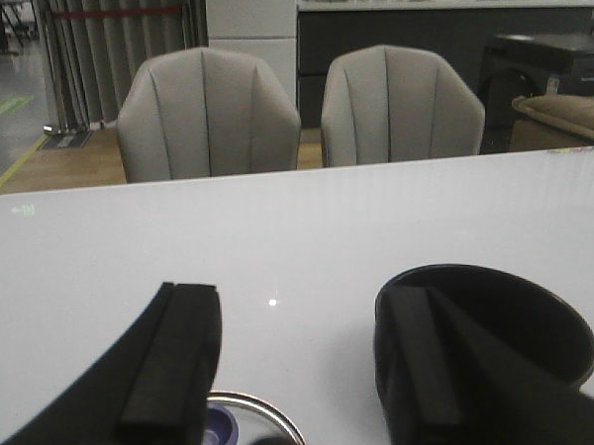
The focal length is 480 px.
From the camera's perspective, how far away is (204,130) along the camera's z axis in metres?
1.35

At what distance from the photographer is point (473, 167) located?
96.8cm

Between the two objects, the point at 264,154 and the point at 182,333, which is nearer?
the point at 182,333

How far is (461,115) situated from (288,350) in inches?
41.71

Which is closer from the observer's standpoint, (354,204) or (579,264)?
(579,264)

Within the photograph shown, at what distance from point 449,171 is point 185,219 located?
51.9 cm

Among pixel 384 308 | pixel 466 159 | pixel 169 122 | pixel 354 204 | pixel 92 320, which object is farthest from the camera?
pixel 169 122

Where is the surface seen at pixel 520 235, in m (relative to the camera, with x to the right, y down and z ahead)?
(0.328, 0.019, 0.720)

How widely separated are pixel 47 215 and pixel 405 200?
0.59 meters

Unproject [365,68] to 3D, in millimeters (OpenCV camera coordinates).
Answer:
(196, -439, 1371)

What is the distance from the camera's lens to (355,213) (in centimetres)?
78.8

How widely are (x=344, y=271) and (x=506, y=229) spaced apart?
27.9 cm

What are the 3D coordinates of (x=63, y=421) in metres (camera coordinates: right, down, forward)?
(-0.033, 0.028, 0.070)

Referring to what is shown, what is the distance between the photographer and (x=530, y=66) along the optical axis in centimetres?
200.5

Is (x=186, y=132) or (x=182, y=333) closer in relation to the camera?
(x=182, y=333)

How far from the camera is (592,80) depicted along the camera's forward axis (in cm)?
181.3

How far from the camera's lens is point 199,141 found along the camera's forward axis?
4.417 ft

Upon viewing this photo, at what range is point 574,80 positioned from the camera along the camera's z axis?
181.3 centimetres

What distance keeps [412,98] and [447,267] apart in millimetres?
1022

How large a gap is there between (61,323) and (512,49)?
2.15 meters

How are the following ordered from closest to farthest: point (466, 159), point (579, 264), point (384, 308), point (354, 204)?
point (384, 308) < point (579, 264) < point (354, 204) < point (466, 159)

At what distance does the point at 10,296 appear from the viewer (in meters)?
0.59

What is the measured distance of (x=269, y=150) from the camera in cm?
132.5
